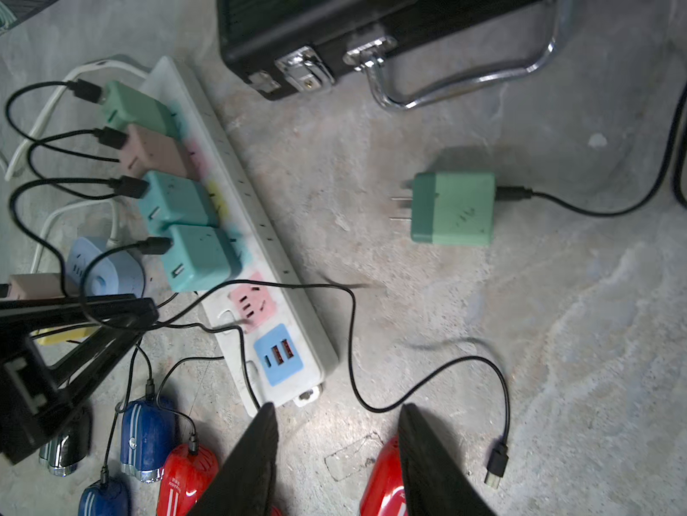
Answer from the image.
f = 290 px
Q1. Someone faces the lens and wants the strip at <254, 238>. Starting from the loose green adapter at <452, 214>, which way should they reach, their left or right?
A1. Right

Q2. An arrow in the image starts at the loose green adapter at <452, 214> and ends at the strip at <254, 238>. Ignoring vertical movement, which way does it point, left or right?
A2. Left

